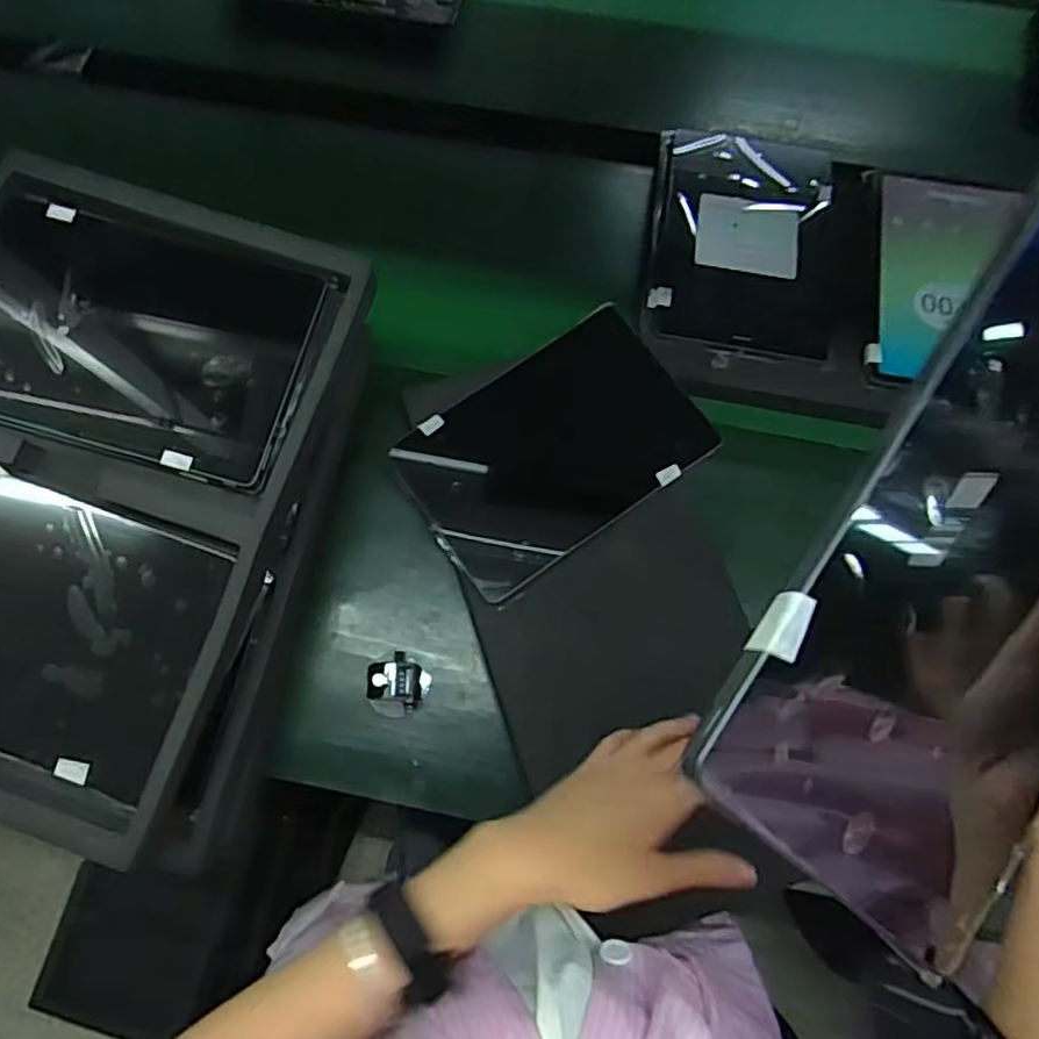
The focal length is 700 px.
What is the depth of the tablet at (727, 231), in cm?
72.9
